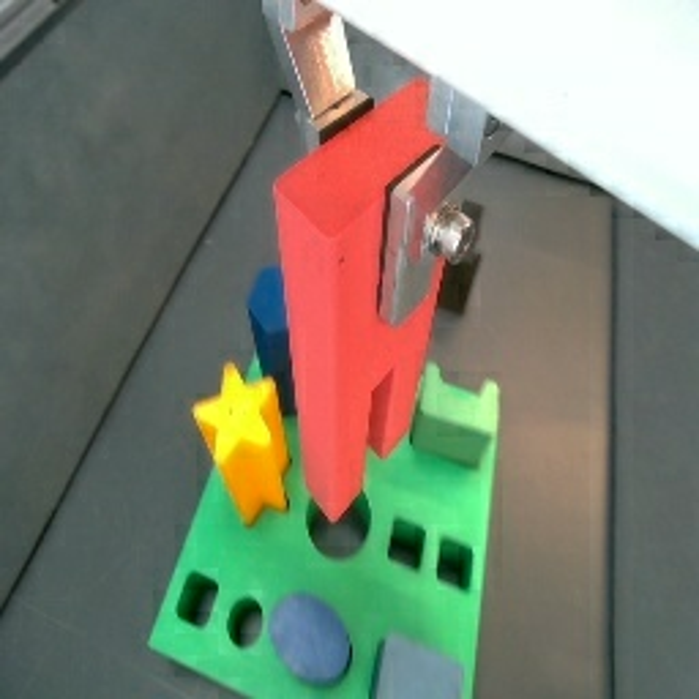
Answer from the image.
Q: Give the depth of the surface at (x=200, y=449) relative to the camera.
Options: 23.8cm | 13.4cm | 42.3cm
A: 42.3cm
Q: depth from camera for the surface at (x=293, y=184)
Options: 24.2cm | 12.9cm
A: 12.9cm
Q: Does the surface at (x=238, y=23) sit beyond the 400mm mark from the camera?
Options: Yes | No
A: Yes
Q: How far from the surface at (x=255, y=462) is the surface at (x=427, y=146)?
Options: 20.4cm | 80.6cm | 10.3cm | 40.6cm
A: 20.4cm
